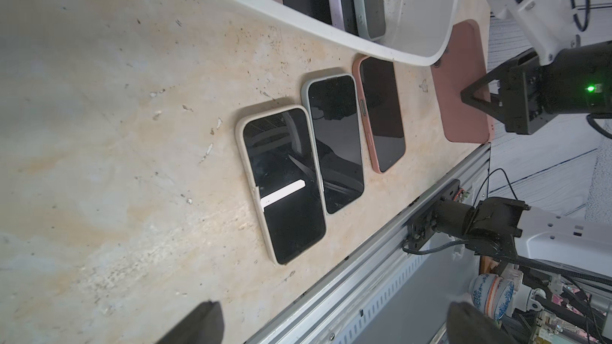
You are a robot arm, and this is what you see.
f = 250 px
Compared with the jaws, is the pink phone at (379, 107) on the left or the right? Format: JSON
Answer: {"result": "right"}
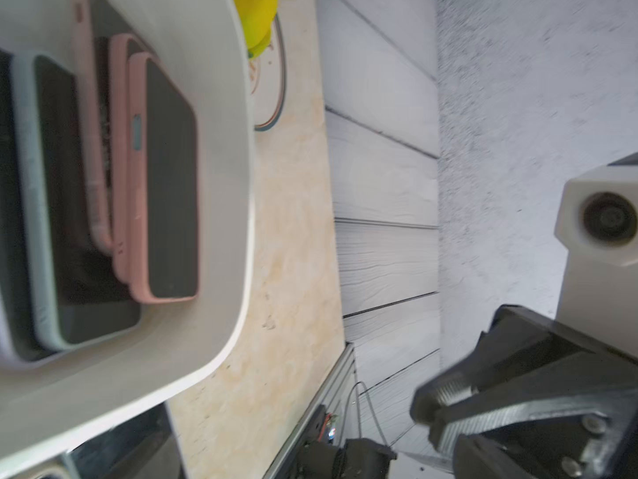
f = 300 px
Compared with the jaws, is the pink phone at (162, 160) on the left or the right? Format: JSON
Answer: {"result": "left"}
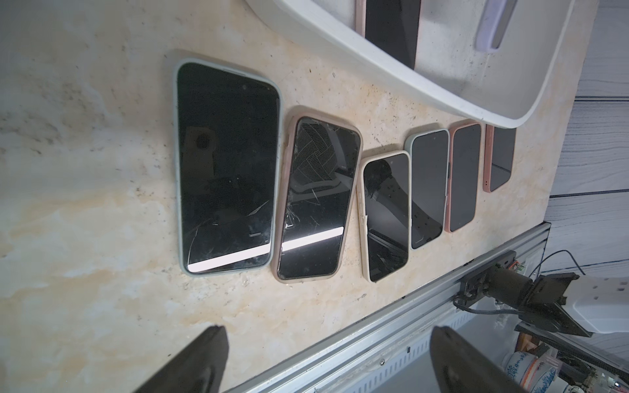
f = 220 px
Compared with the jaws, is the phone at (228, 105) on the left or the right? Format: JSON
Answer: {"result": "left"}
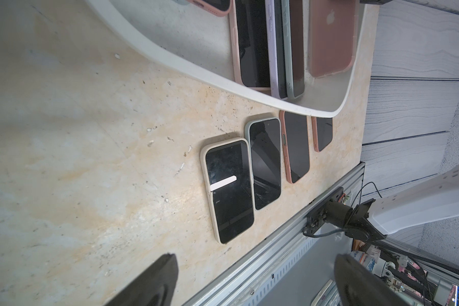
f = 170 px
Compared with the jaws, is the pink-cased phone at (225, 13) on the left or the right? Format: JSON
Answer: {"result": "left"}
